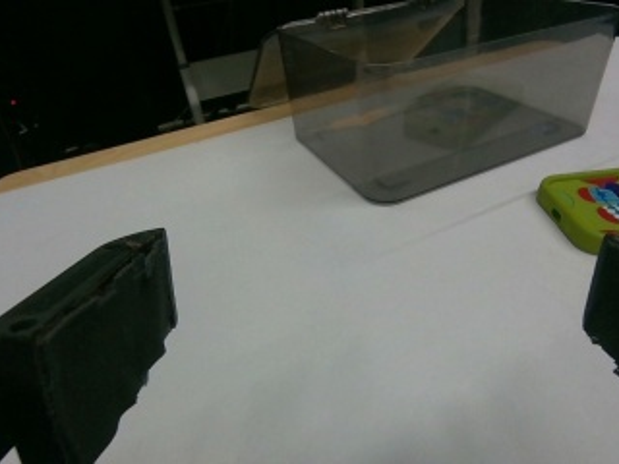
For this image, determine the depth of the surface at column 575, row 329. Use cm. Format: JSON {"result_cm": 19.4}
Which of the two, the surface at column 523, row 294 or the surface at column 318, row 62, is further from the camera? Format: JSON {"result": "surface at column 318, row 62"}
Depth to the surface at column 196, row 414, please. Use cm. Format: JSON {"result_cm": 18.8}
Which is at a greater distance from the camera, the surface at column 144, row 163 or the surface at column 204, row 370? Format: JSON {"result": "surface at column 144, row 163"}
I'm wondering how far the surface at column 318, row 62 is from the surface at column 523, row 294. Use cm. Format: JSON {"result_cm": 20.6}
From this vantage point, how far off is the surface at column 374, row 87? Use cm. Format: JSON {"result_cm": 25.0}
